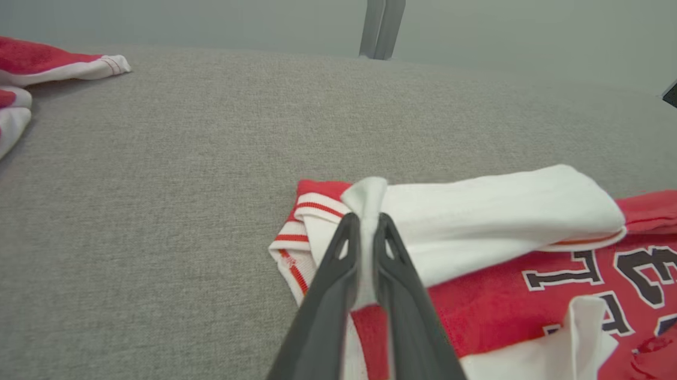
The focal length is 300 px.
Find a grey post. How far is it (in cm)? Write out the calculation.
Location: (381, 26)
Edges: (363, 25), (398, 31)
Apparent span = √((398 − 363)² + (31 − 25)²) = 36 px
Actual span ≈ 7.5 cm
Distance = focal length × actual span / apparent span = 300 × 7.5 / 36 = 62.5 cm
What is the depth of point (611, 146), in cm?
30.4
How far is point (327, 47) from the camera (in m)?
0.612
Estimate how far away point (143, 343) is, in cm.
12.5
